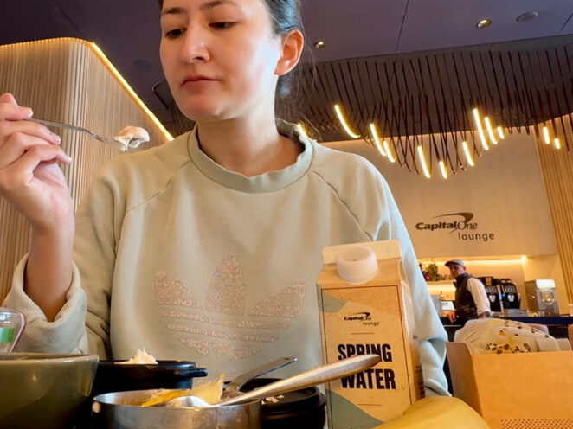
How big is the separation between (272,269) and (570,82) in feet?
18.3

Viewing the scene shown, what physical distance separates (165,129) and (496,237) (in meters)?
4.82

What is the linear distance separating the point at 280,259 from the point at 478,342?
0.55 metres

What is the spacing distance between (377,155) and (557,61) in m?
3.02

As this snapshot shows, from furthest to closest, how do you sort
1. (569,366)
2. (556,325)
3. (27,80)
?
(27,80) > (556,325) > (569,366)

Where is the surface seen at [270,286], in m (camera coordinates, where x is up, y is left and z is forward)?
(-0.14, 0.03, 0.95)

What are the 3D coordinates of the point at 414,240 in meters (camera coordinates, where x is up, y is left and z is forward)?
(-0.35, -1.84, 6.71)

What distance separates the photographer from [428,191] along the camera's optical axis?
674 cm

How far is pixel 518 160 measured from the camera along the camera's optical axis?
262 inches

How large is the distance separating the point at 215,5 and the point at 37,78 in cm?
382

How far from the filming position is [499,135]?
16.6ft

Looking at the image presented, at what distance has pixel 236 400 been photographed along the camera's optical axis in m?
0.43

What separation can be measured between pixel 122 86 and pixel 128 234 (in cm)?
424

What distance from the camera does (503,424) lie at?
40cm

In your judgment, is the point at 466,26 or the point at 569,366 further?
the point at 466,26

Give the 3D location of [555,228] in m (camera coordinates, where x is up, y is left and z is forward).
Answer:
(-0.19, -3.79, 6.47)

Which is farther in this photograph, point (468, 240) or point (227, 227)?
point (468, 240)

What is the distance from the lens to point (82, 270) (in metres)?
0.98

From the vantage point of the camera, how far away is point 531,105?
440 cm

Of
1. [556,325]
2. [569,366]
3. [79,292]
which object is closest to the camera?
[569,366]

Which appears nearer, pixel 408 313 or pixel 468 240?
pixel 408 313

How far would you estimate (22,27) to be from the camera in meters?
3.87

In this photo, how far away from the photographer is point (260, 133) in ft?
3.49
